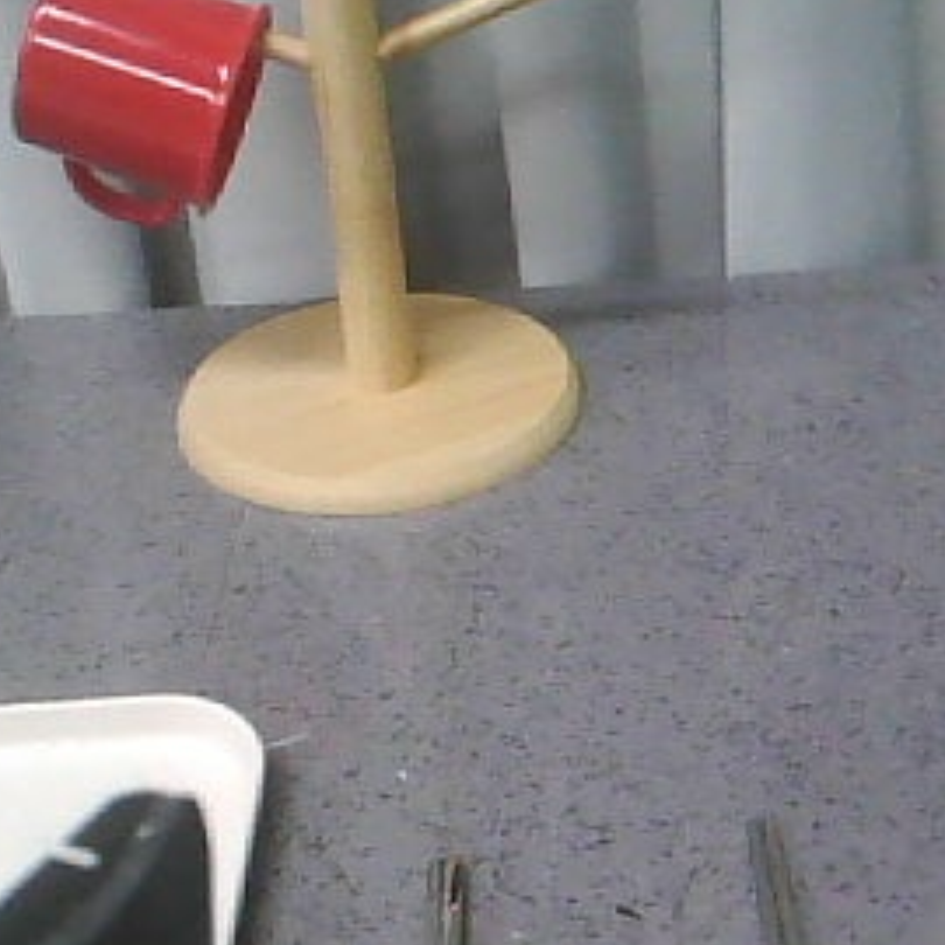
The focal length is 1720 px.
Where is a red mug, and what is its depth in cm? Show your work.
Position in the image: (138, 68)
Edges: (19, 59), (243, 129)
Apparent size = √((243 − 19)² + (129 − 59)²) = 235 px
Physical size ≈ 7.1 cm
Distance from the camera = focal length × physical size / apparent size = 1720 × 7.1 / 235 = 52.0 cm
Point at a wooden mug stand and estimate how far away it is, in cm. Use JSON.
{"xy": [386, 400], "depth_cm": 63.0}
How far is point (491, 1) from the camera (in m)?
0.581
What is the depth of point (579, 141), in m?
0.704
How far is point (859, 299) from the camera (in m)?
0.712
